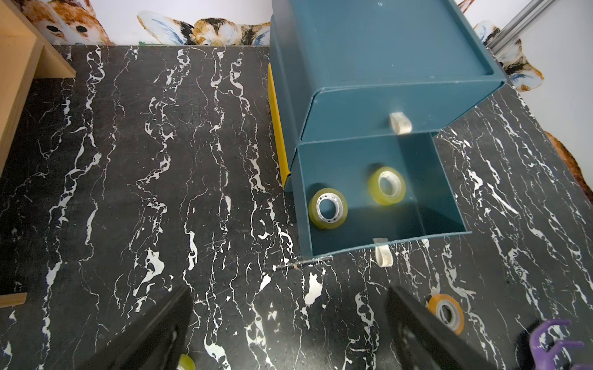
[request] I want to know how far point (225, 219) is from the camera.
[reply] 33.2 centimeters
[request] Measure point (532, 130) to point (225, 219), straight line.
[reply] 72.5 centimeters
[request] How far away from the viewer does point (241, 38) sit?
[reply] 48.1 centimeters
[request] Camera distance of point (392, 182)?
[reply] 29.6 centimeters
[request] I'd like to know which is nearer the camera: point (513, 73) or point (419, 14).
[reply] point (419, 14)
[request] Distance of point (244, 326) from the lens?
[reply] 28.6 centimeters
[request] How far is point (532, 130) from where the picture was taken?
[reply] 49.8 centimeters
